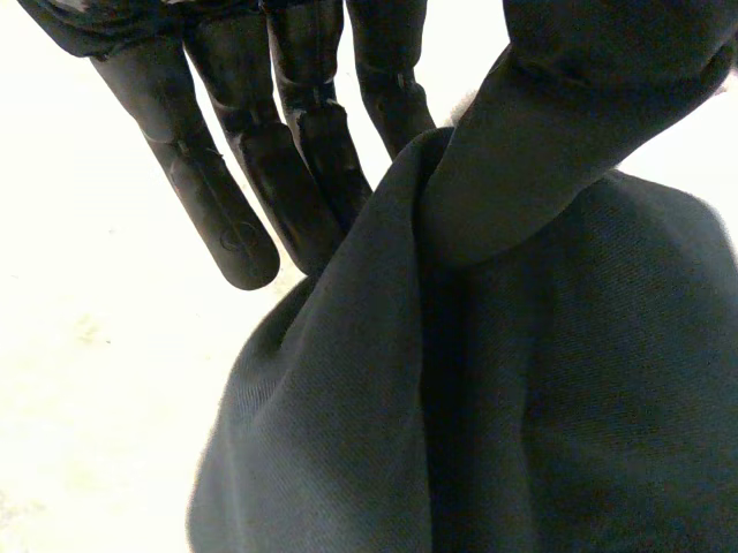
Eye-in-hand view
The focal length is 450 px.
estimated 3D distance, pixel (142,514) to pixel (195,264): 36.3 cm
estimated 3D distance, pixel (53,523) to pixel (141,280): 33.9 cm
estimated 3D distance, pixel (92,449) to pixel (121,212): 33.6 cm
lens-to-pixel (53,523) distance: 59.4 cm
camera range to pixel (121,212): 65.7 cm
